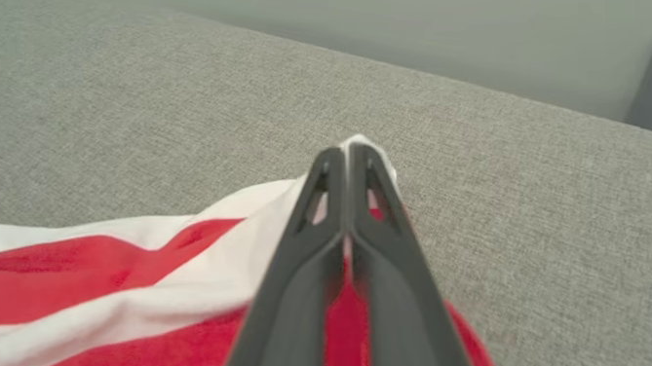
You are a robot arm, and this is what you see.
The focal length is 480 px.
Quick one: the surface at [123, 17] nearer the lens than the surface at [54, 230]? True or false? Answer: false
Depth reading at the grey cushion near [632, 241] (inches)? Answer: 6.8 inches
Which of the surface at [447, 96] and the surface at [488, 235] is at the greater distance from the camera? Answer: the surface at [447, 96]
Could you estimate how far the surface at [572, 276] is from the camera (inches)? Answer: 6.6 inches
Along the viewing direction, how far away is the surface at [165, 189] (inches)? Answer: 8.4 inches
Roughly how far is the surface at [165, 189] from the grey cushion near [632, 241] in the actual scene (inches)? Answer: 7.3 inches
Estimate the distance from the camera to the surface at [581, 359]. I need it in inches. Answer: 5.9 inches
